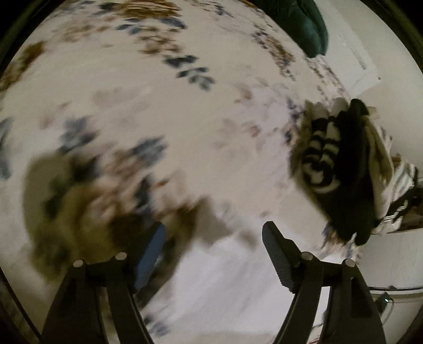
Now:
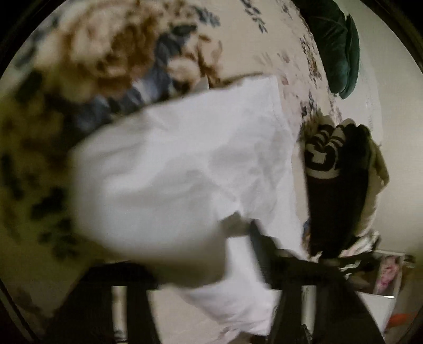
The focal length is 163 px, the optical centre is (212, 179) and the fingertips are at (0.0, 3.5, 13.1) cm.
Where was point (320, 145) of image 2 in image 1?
[316, 159]
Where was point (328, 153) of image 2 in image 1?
[324, 170]
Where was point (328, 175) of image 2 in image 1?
[331, 186]
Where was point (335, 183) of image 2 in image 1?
[340, 192]
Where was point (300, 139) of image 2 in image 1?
[292, 172]
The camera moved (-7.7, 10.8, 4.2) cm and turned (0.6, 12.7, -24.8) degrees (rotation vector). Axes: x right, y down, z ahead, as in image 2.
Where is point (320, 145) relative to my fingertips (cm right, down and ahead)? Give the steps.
Same point in image 1: (316, 159)
Lens distortion: too large to triangulate
Depth: about 26.2 cm
Right of the camera: about 21.0 cm
Down from the camera: about -6.5 cm
From the fingertips = (right, down, depth) - fingertips = (21.0, -6.5, 26.2) - (0.0, 3.5, 13.1) = (21.0, -10.0, 13.1) cm
Between the fingers? no
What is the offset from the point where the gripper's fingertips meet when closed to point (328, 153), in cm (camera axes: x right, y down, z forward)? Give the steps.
Same point in image 1: (324, 170)
Lens distortion: too large to triangulate
Depth: about 23.9 cm
Right of the camera: about 21.1 cm
Down from the camera: about -4.7 cm
From the fingertips = (right, down, depth) - fingertips = (21.1, -4.7, 23.9) - (0.0, 3.5, 13.1) = (21.1, -8.2, 10.8) cm
Between the fingers? no
